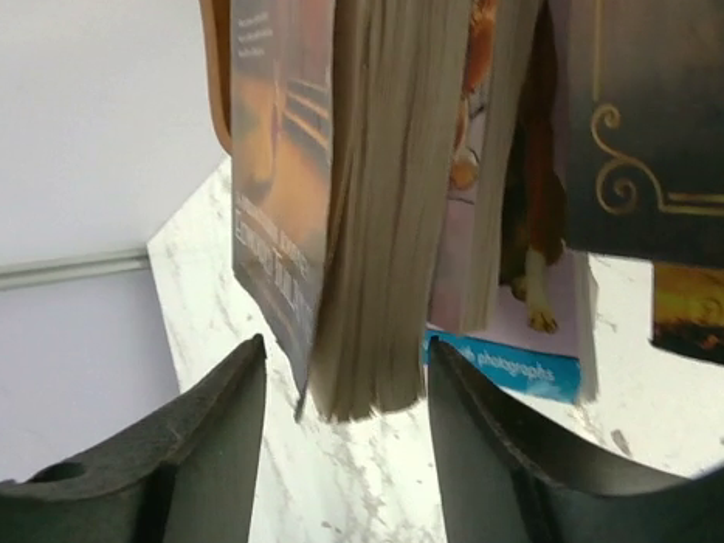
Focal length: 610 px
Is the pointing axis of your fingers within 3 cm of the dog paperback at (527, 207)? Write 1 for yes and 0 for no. 0
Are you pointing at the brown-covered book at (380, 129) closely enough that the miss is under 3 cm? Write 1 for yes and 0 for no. 0
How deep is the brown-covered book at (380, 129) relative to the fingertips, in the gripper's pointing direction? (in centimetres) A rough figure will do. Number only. 3
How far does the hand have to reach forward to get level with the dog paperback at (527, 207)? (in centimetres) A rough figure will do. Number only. 2
